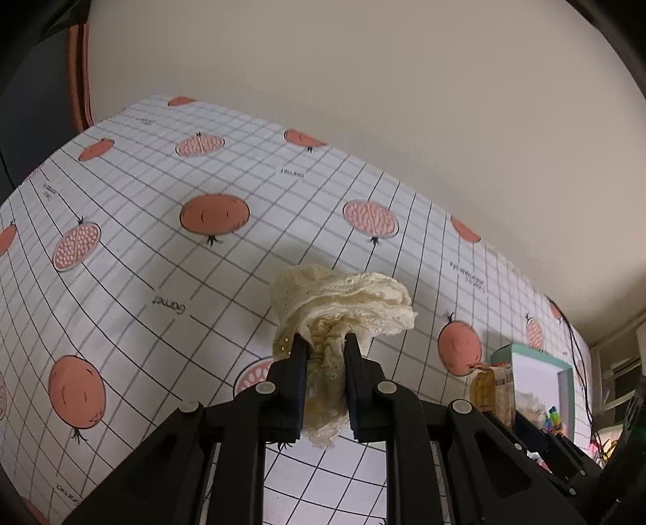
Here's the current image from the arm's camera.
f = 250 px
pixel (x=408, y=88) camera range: 28.1 centimetres
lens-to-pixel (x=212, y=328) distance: 17.4 centimetres
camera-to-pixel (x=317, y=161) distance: 32.5 centimetres
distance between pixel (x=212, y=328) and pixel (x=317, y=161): 26.4 centimetres
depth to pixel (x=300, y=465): 13.9 centimetres
